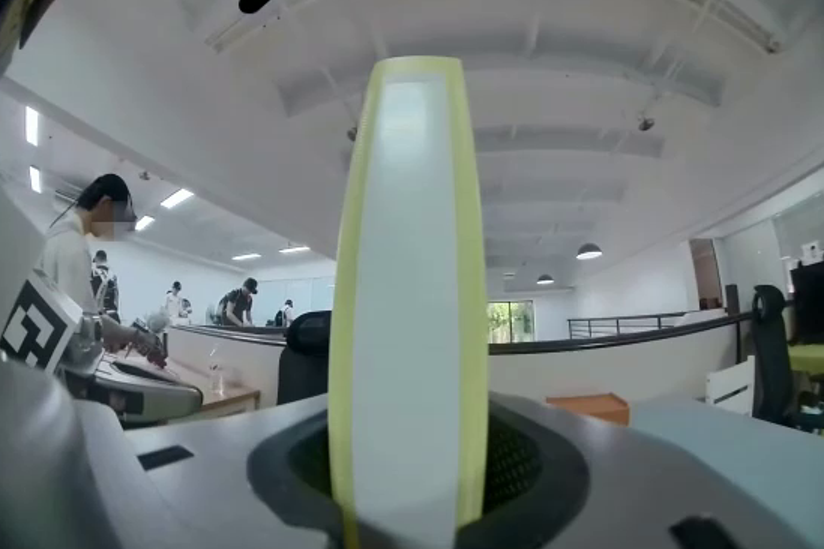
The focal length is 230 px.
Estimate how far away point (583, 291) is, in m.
5.370
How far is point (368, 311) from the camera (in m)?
0.068
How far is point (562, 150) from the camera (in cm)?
292.4
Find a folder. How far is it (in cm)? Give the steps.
Location: (404, 350)
Edge pixels: (330, 355), (487, 355)
Size in the image = 487 - 330 = 157 px
Actual size ≈ 4.8 cm
Distance from the camera = focal length * actual size / size in the image = 230 * 4.8 / 157 = 7.0 cm
